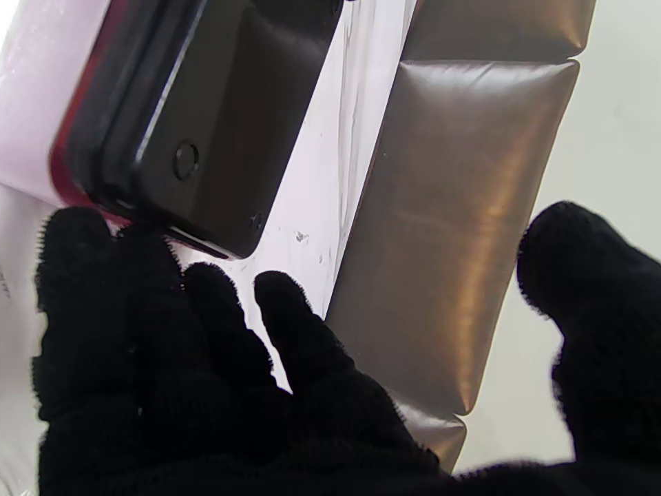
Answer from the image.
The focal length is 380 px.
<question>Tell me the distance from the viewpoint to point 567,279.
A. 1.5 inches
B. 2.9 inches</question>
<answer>B. 2.9 inches</answer>
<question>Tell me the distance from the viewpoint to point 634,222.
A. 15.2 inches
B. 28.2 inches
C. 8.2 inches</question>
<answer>A. 15.2 inches</answer>
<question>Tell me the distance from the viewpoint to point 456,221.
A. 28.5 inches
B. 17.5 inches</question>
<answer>B. 17.5 inches</answer>
